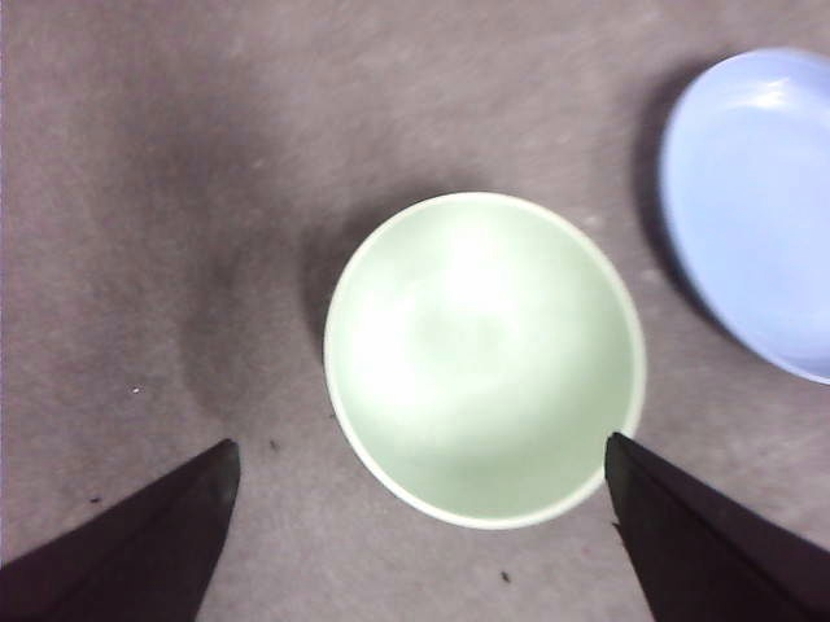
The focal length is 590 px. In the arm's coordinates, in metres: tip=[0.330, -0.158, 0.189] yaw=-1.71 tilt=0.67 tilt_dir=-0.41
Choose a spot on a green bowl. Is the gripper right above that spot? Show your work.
Green bowl: at (485, 357)
Spot straight below the gripper: (368, 467)
Offset right in the picture ~ 0.064 m
Offset up in the picture ~ 0.055 m
Picture right, in the arm's axes = (cos(yaw), sin(yaw)) = (cos(-1.71), sin(-1.71)) = (-0.139, -0.990)
Picture up, in the arm's axes = (-sin(yaw), cos(yaw)) = (0.990, -0.139)
Move = offset right * picture right + offset up * picture up = 0.064 * (-0.139, -0.990) + 0.055 * (0.990, -0.139) = (0.046, -0.071) m
New position = tip + move = (0.330, -0.158) + (0.046, -0.071) = (0.376, -0.229) m
Length of the move = sqrt(0.046**2 + (-0.071)**2) = 0.085 m
Lined up (within 0.02 m)? 0.085 >= 0.02, so no
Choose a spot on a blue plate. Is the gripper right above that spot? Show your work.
Blue plate: at (745, 161)
Spot straight below the gripper: (368, 467)
Offset right in the picture ~ 0.228 m
Offset up in the picture ~ 0.181 m
Picture right, in the arm's axes = (cos(yaw), sin(yaw)) = (cos(-1.71), sin(-1.71)) = (-0.139, -0.990)
Picture up, in the arm's axes = (-sin(yaw), cos(yaw)) = (0.990, -0.139)
Move = offset right * picture right + offset up * picture up = 0.228 * (-0.139, -0.990) + 0.181 * (0.990, -0.139) = (0.147, -0.251) m
New position = tip + move = (0.330, -0.158) + (0.147, -0.251) = (0.477, -0.409) m
Length of the move = sqrt(0.147**2 + (-0.251)**2) = 0.291 m
Lined up (within 0.02 m)? 0.291 >= 0.02, so no
